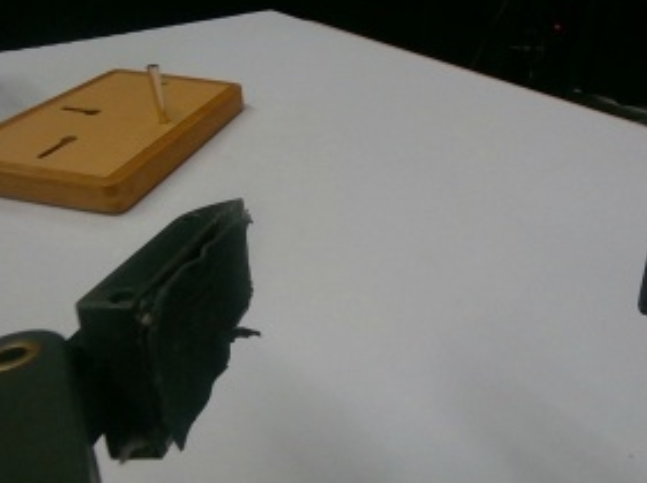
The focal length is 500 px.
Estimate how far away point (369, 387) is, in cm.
20.2
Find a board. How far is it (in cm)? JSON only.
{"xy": [93, 139], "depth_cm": 32.1}
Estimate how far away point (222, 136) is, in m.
0.38
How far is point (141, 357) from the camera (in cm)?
6.4
